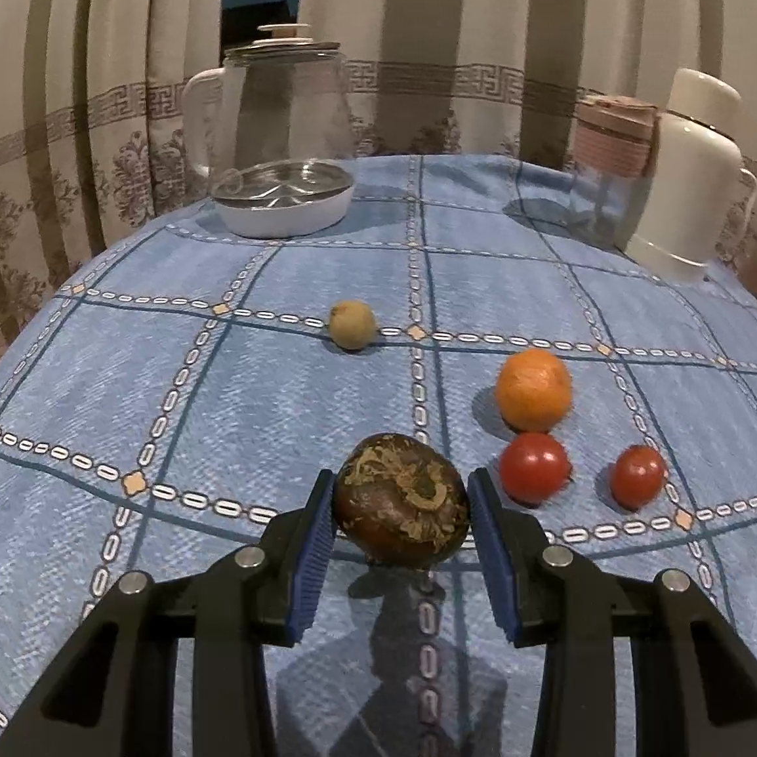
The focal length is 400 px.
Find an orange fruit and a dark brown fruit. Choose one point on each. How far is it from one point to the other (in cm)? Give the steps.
Orange fruit: at (532, 389), depth ≈ 17.5 cm
Dark brown fruit: at (401, 501), depth ≈ 10.7 cm
Gap in the image plane ≈ 6.5 cm
Depth gap = 17.5 - 10.7 = 6.8 cm
Total distance = sqrt(gap in the image plane^2 + depth gap^2) = sqrt(6.5^2 + 6.8^2) = 9.4 cm
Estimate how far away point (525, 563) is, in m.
0.079
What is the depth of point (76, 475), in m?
0.137
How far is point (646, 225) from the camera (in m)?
0.369
